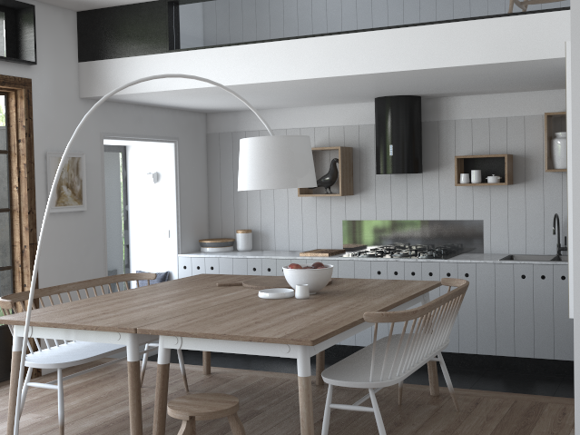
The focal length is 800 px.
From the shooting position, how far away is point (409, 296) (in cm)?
465

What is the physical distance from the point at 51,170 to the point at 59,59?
0.88 m

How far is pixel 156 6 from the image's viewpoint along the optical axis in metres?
6.17

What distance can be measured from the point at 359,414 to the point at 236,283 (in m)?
1.18

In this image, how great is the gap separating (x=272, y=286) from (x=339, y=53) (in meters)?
1.69

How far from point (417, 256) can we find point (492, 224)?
754 millimetres

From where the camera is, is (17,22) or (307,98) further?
(307,98)

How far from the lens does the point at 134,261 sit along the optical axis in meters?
8.04

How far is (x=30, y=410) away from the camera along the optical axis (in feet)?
17.2

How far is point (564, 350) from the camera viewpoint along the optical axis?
245 inches

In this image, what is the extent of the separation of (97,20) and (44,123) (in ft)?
3.12

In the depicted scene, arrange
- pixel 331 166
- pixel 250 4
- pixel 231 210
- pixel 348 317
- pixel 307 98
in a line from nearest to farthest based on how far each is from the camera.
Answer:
pixel 348 317, pixel 250 4, pixel 307 98, pixel 331 166, pixel 231 210

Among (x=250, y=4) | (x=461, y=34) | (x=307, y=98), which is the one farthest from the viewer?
(x=307, y=98)

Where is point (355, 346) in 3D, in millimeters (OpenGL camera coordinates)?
(577, -1130, -7031)

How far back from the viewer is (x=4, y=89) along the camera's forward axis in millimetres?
5933

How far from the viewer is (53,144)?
6285 millimetres

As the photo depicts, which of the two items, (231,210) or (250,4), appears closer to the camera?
(250,4)

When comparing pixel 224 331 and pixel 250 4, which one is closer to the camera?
pixel 224 331

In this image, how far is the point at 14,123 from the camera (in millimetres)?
6046

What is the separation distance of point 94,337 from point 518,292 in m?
3.63

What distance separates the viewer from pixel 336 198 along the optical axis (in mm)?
7649

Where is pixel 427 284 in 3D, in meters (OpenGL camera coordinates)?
(0.88, -0.43, -5.12)

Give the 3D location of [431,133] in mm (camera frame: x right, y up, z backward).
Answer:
(1277, 762, -7200)
